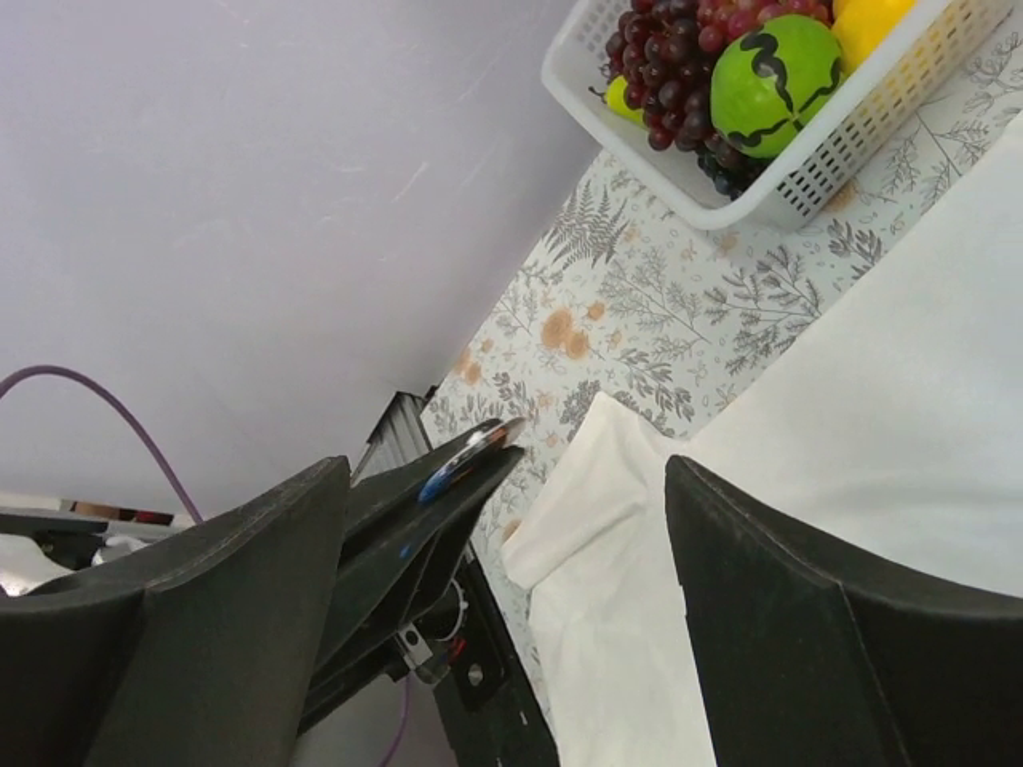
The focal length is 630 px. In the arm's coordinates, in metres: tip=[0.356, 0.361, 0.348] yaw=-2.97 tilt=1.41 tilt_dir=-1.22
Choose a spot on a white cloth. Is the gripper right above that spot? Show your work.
White cloth: at (879, 432)
Where the gripper would land: (948, 599)
Error right in the image ~ -0.011 m
Error up in the image ~ 0.101 m
Image right, in the arm's axes = (cos(yaw), sin(yaw)) = (cos(-2.97), sin(-2.97)) = (-0.985, -0.171)
Image up, in the arm's axes = (-sin(yaw), cos(yaw)) = (0.171, -0.985)
Move = error right * image right + error up * image up = -0.011 * (-0.985, -0.171) + 0.101 * (0.171, -0.985) = (0.028, -0.098) m
Goal = tip + move = (0.356, 0.361) + (0.028, -0.098) = (0.384, 0.263) m
Length of the move = sqrt(0.028**2 + (-0.098)**2) = 0.102 m
Lined up (within 0.02 m)? 0.102 >= 0.02, so no
